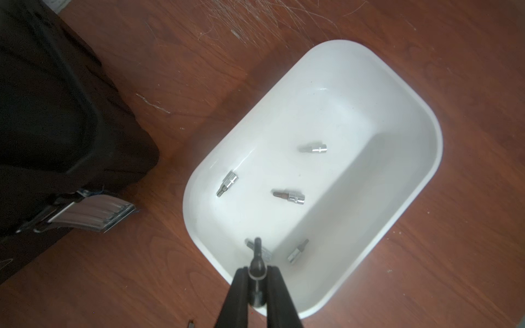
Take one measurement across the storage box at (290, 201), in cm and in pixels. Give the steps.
True size ≈ 27.2 cm
Edge pixels: (223, 277), (401, 78)
Size in pixels = sqrt((401 - 223)^2 + (277 - 78)^2) = 267 px
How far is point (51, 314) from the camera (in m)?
0.229
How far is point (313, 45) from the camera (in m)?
0.254
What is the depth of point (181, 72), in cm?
25.3
